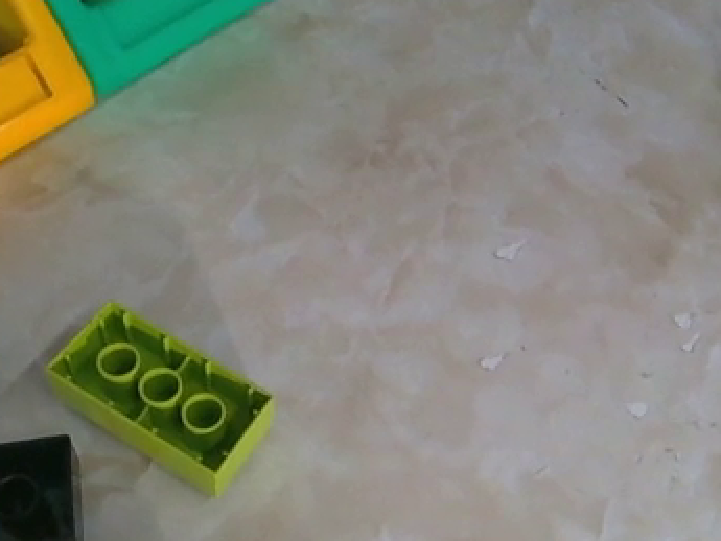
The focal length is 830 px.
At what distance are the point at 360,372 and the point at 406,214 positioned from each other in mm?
76

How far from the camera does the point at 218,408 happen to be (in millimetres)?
253

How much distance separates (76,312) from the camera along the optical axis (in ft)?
0.940

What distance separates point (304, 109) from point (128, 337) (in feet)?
0.455

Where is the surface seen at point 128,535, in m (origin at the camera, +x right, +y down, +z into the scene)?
(-0.070, 0.080, 0.244)

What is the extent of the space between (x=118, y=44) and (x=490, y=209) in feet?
0.520

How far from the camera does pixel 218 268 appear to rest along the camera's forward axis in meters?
0.305

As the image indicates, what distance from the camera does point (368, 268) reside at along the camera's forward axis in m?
0.314

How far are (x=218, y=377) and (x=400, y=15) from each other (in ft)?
0.735

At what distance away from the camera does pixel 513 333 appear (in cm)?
30.5

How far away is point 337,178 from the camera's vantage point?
33.9 cm

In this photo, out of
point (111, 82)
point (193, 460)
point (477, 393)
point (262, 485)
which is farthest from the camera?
point (111, 82)

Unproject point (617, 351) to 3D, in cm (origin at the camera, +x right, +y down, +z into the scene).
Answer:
(9.6, 3.1, 30.6)

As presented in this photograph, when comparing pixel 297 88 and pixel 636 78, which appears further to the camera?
pixel 636 78

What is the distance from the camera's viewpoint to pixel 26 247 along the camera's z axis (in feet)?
0.984

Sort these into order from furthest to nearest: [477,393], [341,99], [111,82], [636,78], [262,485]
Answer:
[636,78] → [341,99] → [111,82] → [477,393] → [262,485]

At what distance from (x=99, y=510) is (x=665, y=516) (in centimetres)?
18.3

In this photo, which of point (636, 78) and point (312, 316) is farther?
point (636, 78)

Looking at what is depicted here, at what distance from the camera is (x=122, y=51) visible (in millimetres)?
311

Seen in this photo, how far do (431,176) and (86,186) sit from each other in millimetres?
138

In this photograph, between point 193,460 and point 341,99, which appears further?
point 341,99

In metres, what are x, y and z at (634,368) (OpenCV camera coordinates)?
(0.101, 0.036, 0.303)

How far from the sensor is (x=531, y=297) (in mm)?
316
